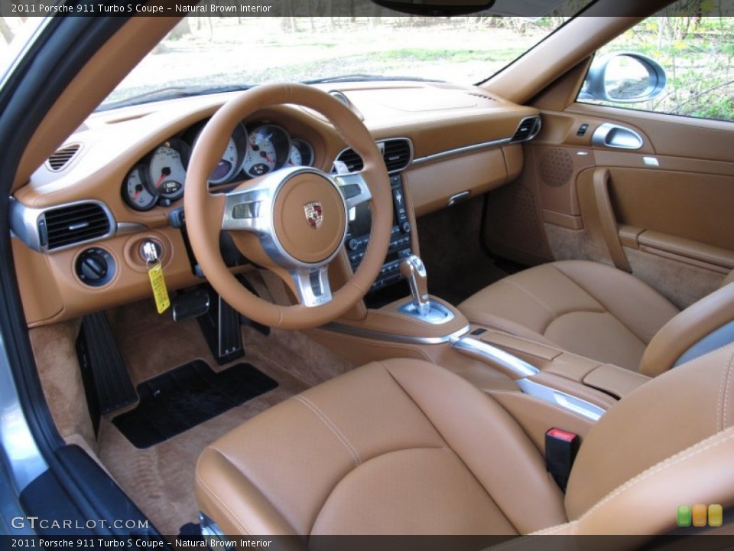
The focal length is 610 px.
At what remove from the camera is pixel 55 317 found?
1.69 meters

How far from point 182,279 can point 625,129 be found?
187cm

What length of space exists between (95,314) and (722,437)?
2.05 m

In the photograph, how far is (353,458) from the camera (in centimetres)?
137

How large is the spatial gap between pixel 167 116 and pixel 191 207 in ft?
1.42

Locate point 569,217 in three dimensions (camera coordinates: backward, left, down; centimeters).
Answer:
(-278, -93, -26)

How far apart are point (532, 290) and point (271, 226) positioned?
1.15 m

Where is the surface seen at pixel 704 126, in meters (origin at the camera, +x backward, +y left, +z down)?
(-2.30, -1.28, -0.56)

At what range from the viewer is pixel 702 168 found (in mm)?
2299

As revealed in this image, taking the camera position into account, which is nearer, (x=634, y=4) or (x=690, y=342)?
(x=690, y=342)

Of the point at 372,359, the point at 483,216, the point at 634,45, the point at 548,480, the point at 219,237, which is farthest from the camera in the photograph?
the point at 483,216

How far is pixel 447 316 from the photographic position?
1.96 meters

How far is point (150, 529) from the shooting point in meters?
1.47

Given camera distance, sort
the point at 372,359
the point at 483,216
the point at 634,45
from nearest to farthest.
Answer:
the point at 372,359 → the point at 634,45 → the point at 483,216

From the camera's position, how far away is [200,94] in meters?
2.22

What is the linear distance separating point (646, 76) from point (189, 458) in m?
2.31

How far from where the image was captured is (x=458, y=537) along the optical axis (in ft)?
3.96

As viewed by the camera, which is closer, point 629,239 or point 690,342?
point 690,342

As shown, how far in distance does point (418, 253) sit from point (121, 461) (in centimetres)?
131

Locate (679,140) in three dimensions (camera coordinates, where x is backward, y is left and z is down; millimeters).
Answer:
(-2350, -1210, -523)

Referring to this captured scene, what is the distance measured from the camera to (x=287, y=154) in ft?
6.07

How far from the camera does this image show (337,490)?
4.25 ft
